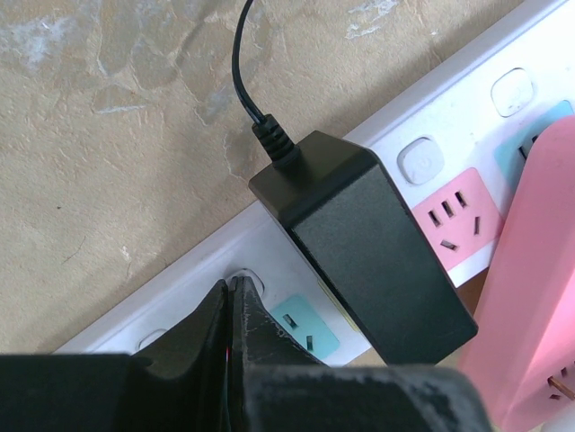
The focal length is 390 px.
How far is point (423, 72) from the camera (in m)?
0.17
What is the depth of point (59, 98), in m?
0.15
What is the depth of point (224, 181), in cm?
16.8
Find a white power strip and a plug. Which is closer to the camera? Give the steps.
White power strip: pixel (560, 40), depth ≈ 13.6 cm
Plug: pixel (330, 197), depth ≈ 9.5 cm
Comparison: 9.5 < 13.6
Answer: plug
